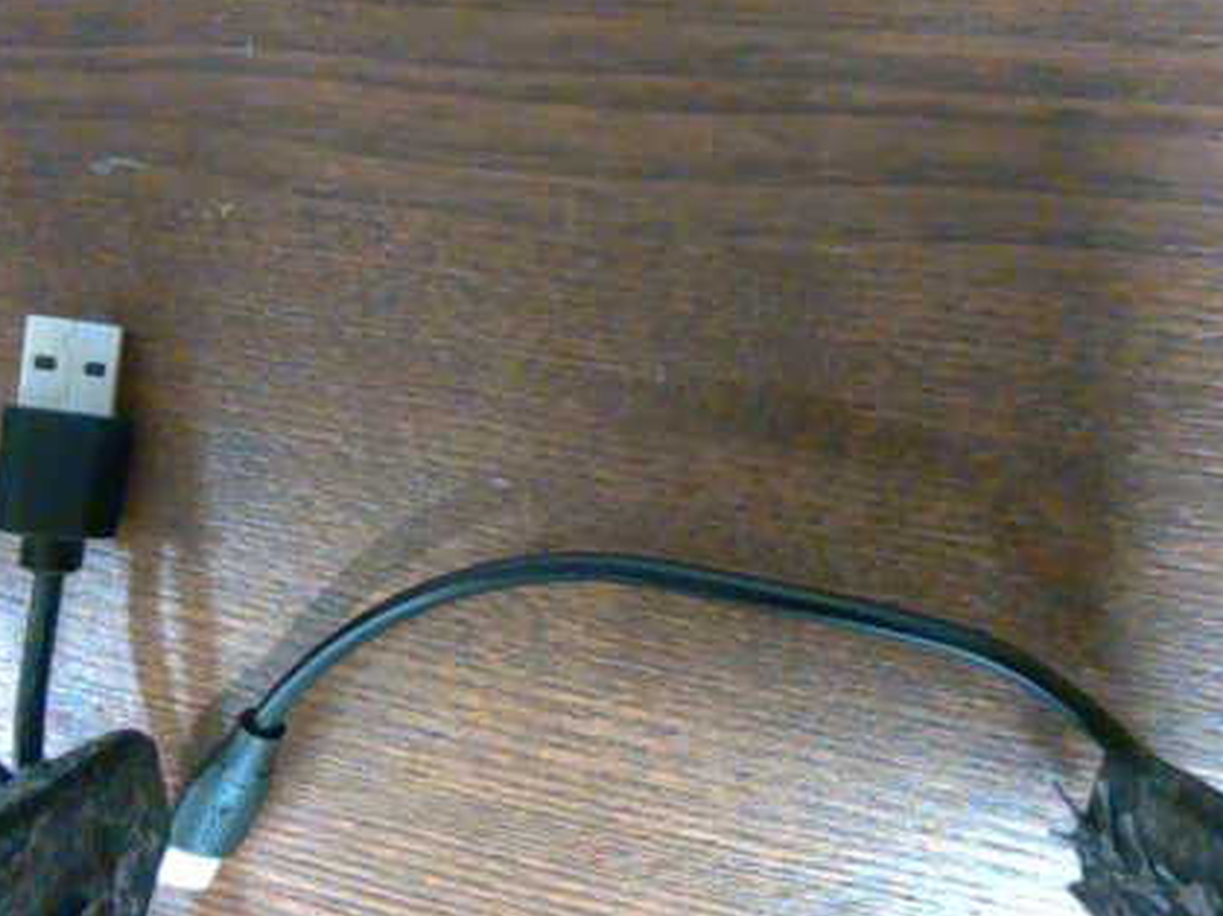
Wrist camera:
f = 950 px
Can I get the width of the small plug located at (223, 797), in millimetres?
~10 millimetres
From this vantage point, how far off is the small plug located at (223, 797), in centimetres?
~13 centimetres
